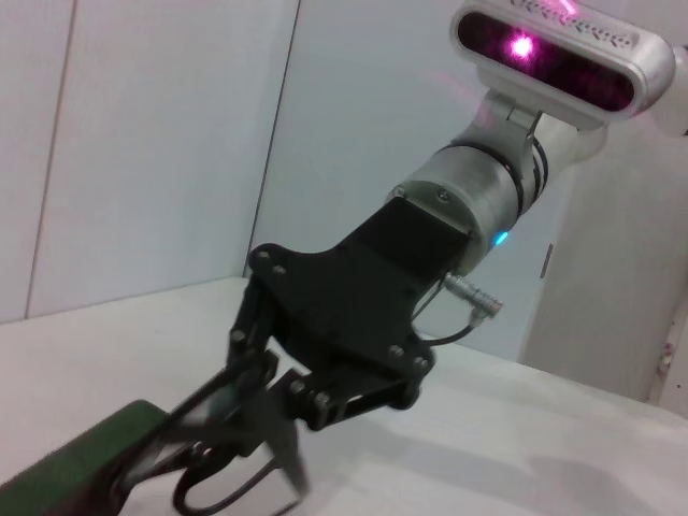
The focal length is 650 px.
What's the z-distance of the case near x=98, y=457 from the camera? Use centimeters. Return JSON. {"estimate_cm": 24.3}
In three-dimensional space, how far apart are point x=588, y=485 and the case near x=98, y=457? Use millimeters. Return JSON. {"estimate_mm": 399}
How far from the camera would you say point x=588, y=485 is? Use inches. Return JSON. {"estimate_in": 20.0}
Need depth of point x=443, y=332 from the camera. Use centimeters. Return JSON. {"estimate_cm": 84.6}
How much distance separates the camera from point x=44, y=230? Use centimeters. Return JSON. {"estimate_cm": 55.7}
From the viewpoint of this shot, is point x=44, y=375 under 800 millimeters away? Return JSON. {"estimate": true}
